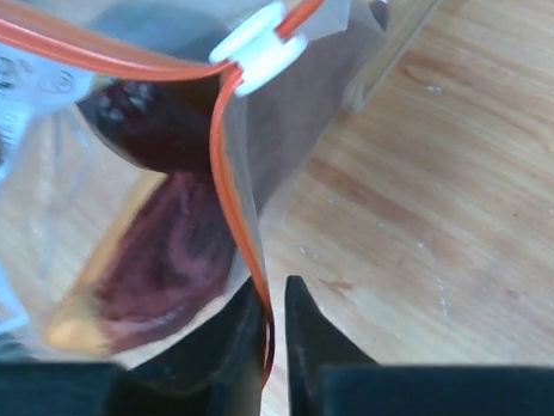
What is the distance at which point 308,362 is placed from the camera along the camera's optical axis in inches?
3.10

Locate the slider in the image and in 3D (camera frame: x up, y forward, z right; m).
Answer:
(258, 44), at (0.043, 0.126, -0.005)

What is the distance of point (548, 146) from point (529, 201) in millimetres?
36

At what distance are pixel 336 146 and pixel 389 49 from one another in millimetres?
73

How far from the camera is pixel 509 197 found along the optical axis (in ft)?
0.95

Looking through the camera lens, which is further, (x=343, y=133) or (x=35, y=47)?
(x=343, y=133)

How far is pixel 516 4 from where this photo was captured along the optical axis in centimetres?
29.9

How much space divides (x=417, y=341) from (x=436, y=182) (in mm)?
106

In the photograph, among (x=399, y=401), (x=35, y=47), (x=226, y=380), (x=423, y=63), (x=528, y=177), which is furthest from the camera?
(x=423, y=63)

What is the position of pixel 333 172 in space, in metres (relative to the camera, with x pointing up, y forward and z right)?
(0.025, 0.331, 0.041)

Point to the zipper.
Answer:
[221, 160]

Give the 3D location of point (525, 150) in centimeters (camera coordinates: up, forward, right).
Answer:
(3.7, 28.8, 15.8)

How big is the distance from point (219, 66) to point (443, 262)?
225mm

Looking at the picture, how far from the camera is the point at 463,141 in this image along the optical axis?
0.30m

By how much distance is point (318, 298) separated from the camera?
0.33 meters

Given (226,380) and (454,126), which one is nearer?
(226,380)

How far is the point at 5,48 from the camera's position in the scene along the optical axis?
0.412ft

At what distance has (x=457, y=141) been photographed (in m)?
0.30

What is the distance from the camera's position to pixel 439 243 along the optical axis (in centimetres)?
30.1
